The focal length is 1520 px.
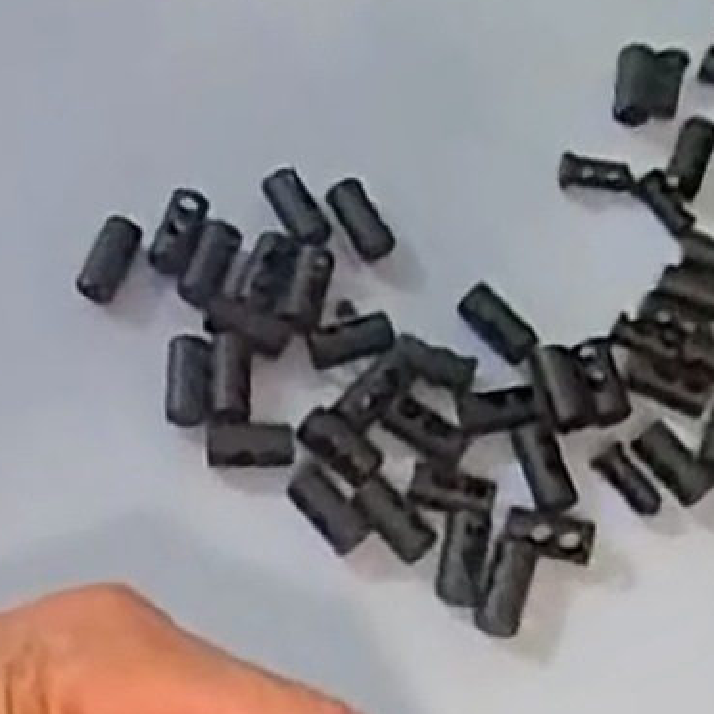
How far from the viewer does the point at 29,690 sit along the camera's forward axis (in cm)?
22.9

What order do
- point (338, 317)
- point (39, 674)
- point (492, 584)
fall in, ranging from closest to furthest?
1. point (39, 674)
2. point (492, 584)
3. point (338, 317)

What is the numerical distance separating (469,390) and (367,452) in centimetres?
2.7

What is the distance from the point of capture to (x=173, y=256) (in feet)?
1.087

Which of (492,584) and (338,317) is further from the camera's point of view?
(338,317)

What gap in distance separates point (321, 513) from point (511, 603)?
0.137 ft

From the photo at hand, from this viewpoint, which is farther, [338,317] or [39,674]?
[338,317]

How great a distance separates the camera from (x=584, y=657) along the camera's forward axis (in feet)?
0.991

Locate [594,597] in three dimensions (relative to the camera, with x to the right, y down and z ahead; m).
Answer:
(0.048, 0.049, 0.307)

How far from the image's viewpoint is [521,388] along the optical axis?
1.058 feet

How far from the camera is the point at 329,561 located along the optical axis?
31.0 centimetres

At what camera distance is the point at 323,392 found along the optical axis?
0.322 metres

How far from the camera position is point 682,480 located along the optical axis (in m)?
0.318

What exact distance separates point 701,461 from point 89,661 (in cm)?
14.5

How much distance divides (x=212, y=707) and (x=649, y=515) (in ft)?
0.391

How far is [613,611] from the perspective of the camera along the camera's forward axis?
30.6cm

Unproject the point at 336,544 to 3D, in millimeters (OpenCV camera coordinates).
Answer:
(-4, 38, 307)

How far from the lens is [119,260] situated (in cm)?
33.2

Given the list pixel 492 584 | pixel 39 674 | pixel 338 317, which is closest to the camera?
pixel 39 674

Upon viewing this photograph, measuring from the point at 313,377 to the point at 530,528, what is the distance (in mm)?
56

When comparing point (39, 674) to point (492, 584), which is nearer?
point (39, 674)

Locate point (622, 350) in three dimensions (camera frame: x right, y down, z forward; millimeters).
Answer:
(57, -1, 332)
